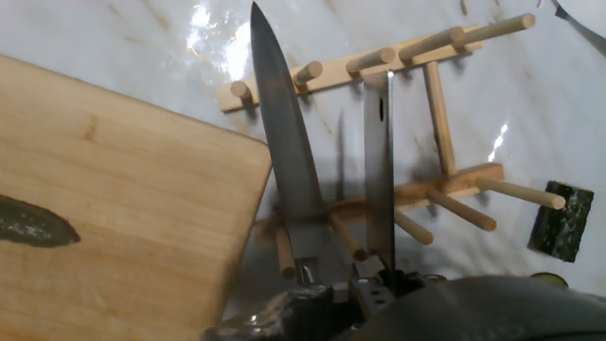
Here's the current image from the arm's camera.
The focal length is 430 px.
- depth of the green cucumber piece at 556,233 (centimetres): 36
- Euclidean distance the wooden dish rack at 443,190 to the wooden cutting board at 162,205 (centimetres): 23
